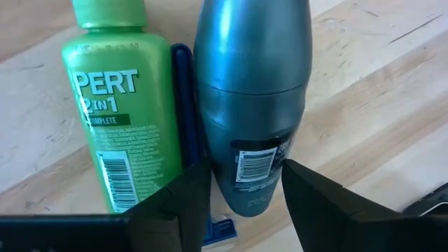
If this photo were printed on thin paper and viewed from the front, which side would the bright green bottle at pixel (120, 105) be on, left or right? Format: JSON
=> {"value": "left"}
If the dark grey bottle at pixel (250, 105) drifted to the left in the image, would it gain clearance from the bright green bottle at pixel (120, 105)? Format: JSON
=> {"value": "no"}
